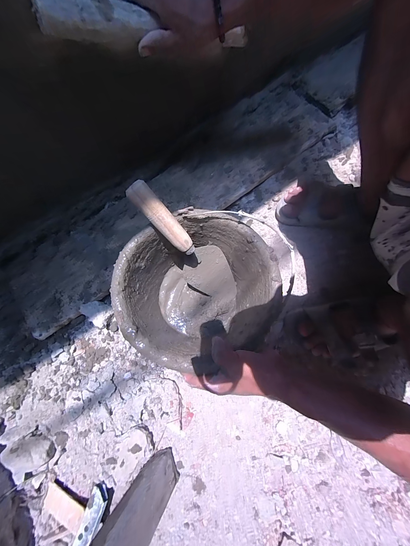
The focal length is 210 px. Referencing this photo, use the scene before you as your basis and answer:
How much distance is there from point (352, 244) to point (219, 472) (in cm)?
55.3

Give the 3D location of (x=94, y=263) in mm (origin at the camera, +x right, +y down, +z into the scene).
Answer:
(-257, -21, 482)

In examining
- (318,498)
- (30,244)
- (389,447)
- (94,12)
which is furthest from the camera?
(30,244)

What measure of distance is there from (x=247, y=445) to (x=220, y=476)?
2.87 inches

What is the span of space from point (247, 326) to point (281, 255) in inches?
8.63

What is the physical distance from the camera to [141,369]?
0.46 metres

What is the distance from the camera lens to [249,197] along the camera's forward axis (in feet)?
1.76

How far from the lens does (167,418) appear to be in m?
0.42

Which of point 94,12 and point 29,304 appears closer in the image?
point 94,12

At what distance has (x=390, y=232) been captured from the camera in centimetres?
34.7

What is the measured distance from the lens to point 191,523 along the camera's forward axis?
0.38 metres

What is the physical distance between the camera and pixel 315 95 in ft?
1.80

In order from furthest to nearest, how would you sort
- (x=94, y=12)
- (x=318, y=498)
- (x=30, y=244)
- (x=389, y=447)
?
1. (x=30, y=244)
2. (x=318, y=498)
3. (x=94, y=12)
4. (x=389, y=447)

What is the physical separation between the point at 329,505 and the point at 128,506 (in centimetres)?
37.8

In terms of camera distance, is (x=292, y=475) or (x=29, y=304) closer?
(x=292, y=475)

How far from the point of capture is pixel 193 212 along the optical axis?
1.141 ft

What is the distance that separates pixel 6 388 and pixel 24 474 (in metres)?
0.16

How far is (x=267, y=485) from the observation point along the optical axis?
1.308 feet

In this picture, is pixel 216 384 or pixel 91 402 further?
pixel 91 402

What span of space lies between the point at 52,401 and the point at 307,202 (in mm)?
695

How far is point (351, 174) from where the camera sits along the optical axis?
0.52 meters

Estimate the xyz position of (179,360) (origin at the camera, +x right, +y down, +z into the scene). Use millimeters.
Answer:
(-35, 119, 282)

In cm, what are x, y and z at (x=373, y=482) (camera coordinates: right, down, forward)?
(31.6, 39.4, 39.1)
